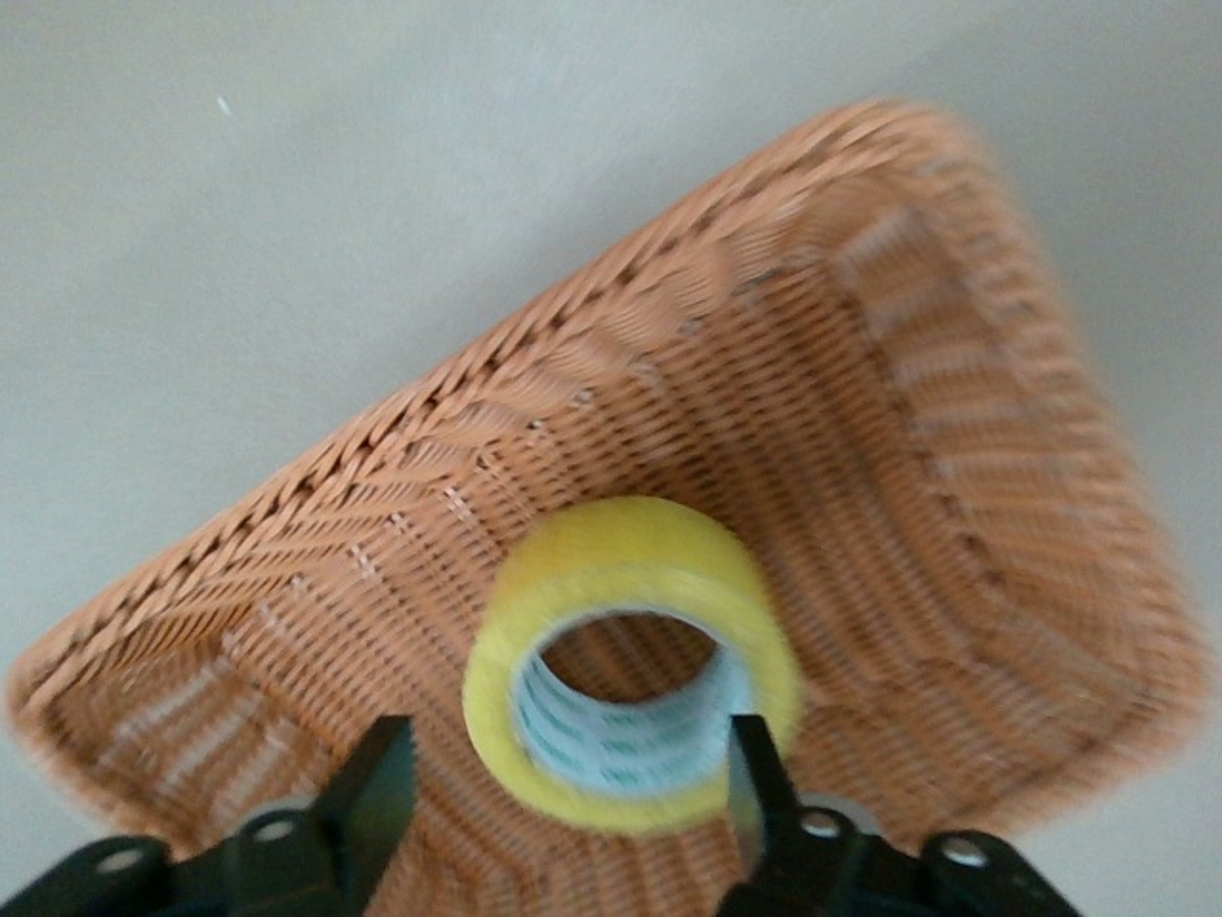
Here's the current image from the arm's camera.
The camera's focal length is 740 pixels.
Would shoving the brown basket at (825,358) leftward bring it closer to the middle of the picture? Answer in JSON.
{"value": "yes"}

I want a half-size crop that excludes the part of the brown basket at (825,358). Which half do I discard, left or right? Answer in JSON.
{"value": "right"}

